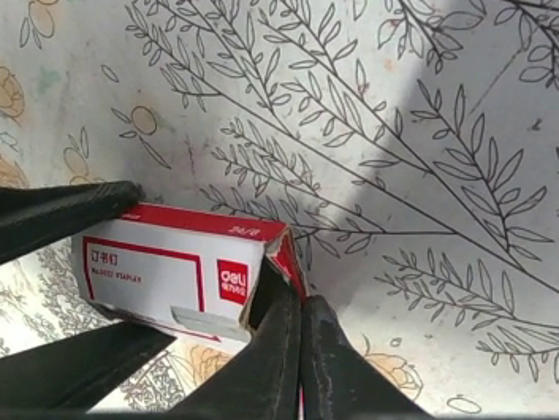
The camera is separated from pixel 124,211 by 16.8 centimeters.
Checking pixel 333,279 against pixel 293,11, the farther from the camera turns out to be pixel 333,279.
In this image, the depth of pixel 249,0 is roughly 13.0 centimeters.
The camera is separated from pixel 176,57 by 14.8 centimeters.
